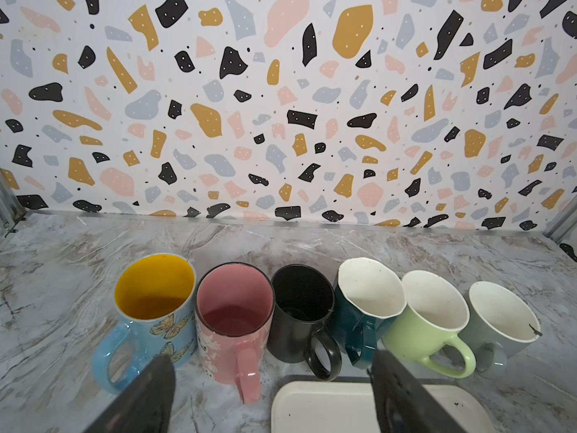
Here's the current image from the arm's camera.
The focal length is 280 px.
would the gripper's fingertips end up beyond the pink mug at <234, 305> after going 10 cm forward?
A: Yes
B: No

B

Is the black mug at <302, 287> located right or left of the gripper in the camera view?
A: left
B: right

B

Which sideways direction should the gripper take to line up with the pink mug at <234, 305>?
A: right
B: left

B

